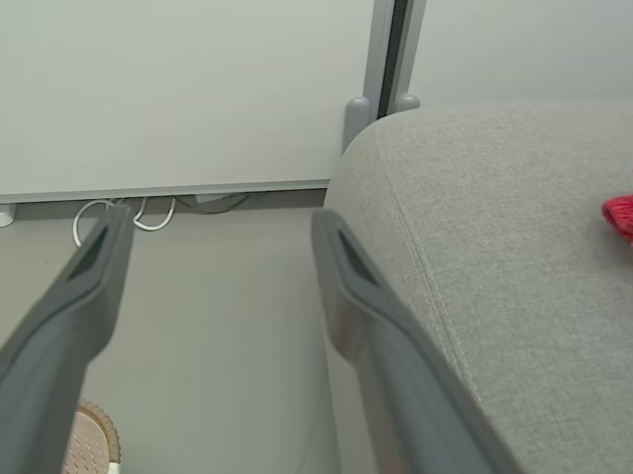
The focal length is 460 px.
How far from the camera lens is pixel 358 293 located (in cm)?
8.1

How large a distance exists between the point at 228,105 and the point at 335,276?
681 millimetres

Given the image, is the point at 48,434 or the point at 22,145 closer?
the point at 48,434

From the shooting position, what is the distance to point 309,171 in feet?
2.721

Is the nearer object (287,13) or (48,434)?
(48,434)

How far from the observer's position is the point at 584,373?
0.247m

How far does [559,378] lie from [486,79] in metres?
0.624

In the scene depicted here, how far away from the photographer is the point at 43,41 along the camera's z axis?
23.22 inches

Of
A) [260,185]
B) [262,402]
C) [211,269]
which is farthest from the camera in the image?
[260,185]

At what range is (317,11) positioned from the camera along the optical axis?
642 mm

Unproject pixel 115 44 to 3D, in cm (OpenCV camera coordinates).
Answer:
(-29.8, -28.9, 61.5)

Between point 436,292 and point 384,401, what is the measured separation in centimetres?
24.3

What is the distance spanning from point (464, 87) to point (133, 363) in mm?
666

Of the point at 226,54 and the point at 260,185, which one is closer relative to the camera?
the point at 226,54

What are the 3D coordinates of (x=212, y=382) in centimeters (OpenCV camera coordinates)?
(-13.9, 19.6, 60.4)

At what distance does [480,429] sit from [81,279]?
67mm

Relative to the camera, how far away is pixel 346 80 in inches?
28.42

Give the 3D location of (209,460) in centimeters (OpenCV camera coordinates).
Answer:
(-12.5, 26.2, 53.1)

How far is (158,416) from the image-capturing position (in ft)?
1.837

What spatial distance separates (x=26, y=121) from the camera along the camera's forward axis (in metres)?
0.666

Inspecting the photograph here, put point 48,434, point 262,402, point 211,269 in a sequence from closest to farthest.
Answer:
1. point 48,434
2. point 262,402
3. point 211,269

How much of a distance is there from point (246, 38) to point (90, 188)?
399mm

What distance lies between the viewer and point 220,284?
0.734 metres
